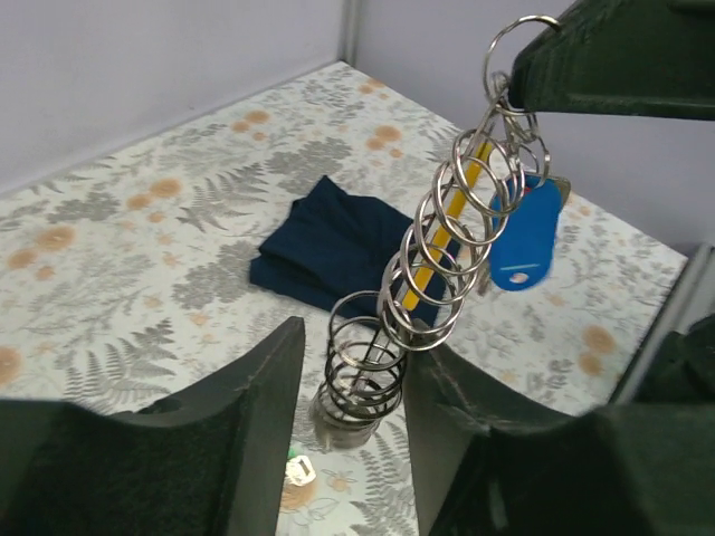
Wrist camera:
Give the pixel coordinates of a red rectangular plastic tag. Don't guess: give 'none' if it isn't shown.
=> none
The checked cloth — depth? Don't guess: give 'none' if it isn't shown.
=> none
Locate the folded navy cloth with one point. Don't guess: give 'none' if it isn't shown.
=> (336, 251)
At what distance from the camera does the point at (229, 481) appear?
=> roughly 63 millimeters
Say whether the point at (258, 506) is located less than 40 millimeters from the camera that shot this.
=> no
